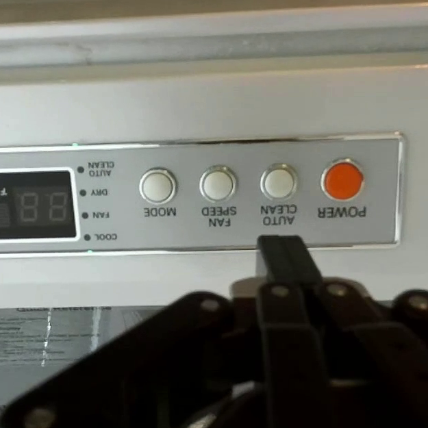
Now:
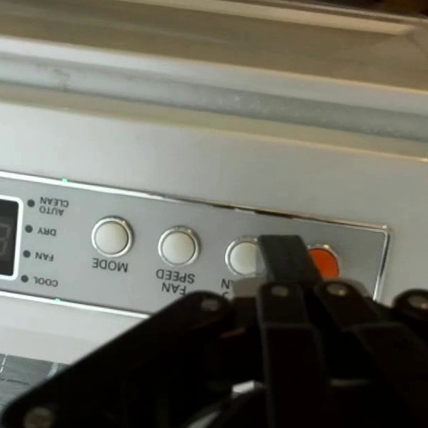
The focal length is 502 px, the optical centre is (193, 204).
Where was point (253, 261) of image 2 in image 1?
[286, 185]
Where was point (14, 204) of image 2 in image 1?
[66, 173]
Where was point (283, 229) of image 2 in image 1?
[307, 151]
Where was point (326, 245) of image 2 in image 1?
[348, 159]
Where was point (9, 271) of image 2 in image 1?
[72, 233]
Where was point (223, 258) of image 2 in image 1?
[259, 187]
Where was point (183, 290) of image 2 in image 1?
[227, 222]
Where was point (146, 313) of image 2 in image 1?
[198, 248]
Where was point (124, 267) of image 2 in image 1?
[172, 211]
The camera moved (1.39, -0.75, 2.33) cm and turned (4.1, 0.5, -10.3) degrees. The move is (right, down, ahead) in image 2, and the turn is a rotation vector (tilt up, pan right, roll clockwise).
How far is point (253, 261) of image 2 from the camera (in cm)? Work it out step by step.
Same point in image 1: (286, 185)
Lens distortion: small
Corrected for the turn = (286, 185) rotated by (-4.1, -0.5, 10.3) degrees = (280, 237)
Shift in x = 280 - 253 = 27 px
Pixels from centre = 280 - 193 = 87 px
Depth = (focal length * move right - pixels from centre * move ahead) / shift = (502 * 1.39 - 87 * 2.33) / 27 = (697.78 - 202.71) / 27 = 495.07 / 27 = 18.3 cm
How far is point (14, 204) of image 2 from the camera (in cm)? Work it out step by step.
Same point in image 1: (66, 173)
Lens distortion: small
Corrected for the turn = (66, 173) rotated by (-4.1, -0.5, 10.3) degrees = (66, 186)
Shift in x = 66 - 14 = 52 px
Pixels from centre = 66 - 193 = -127 px
Depth = (focal length * move right - pixels from centre * move ahead) / shift = (502 * 1.39 - (-127) * 2.33) / 52 = (697.78 - (-295.91)) / 52 = 993.69 / 52 = 19.1 cm
